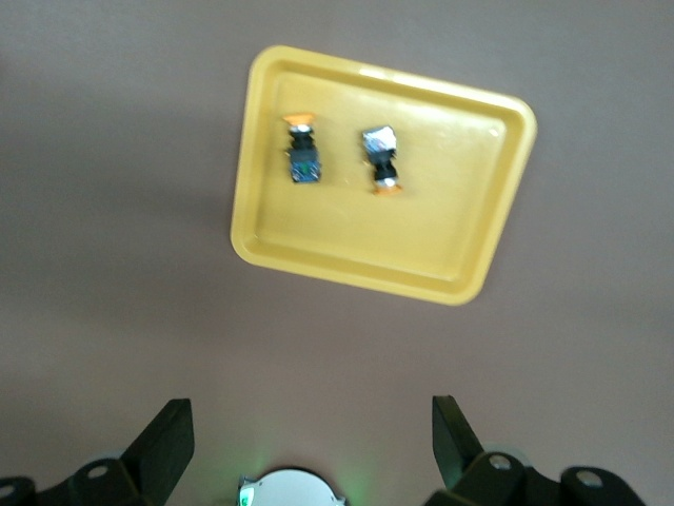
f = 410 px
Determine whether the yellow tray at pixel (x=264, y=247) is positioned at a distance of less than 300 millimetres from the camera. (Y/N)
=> N
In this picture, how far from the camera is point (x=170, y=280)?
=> around 578 millimetres
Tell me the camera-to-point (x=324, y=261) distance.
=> around 548 millimetres
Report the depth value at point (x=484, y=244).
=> around 516 millimetres
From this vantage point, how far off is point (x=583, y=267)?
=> around 542 millimetres
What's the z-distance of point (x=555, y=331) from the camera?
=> around 575 millimetres
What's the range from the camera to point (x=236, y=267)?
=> around 567 millimetres
